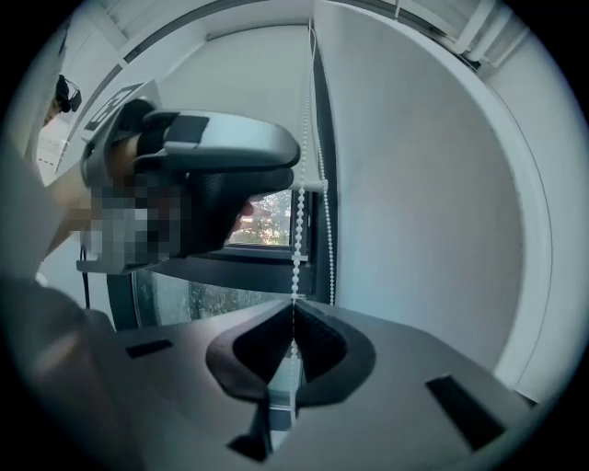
Judging by eye, the spot at pixel x=286, y=290 is 27.6 cm from the camera.
From where the picture was taken, the spot at pixel x=334, y=247 is about 23.1 cm away.
In the real scene, the spot at pixel x=293, y=123 and the spot at pixel x=278, y=217 are separated by 20.6 cm, point to point.
